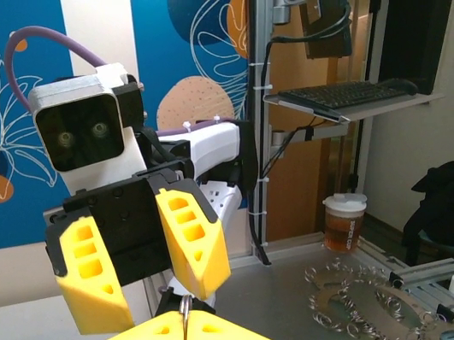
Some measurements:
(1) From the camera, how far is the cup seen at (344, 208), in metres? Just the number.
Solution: 0.791
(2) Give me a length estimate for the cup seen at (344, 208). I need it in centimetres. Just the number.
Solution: 14.6
